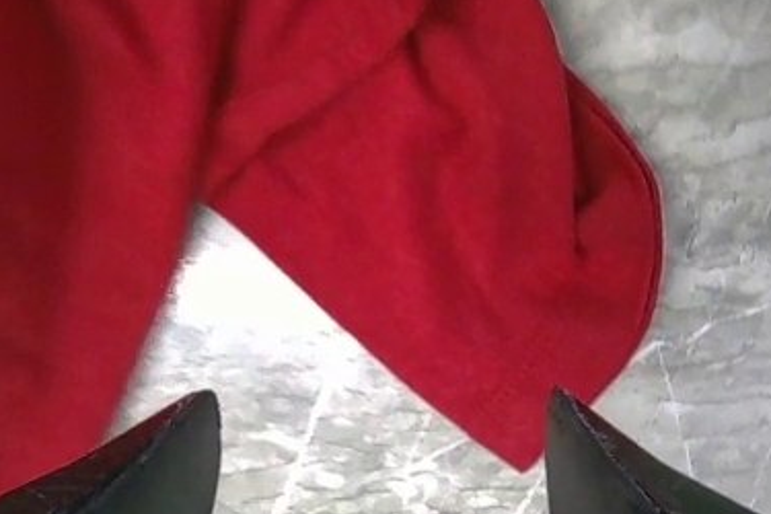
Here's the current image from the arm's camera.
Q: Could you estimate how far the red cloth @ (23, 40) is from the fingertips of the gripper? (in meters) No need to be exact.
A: 0.17 m.
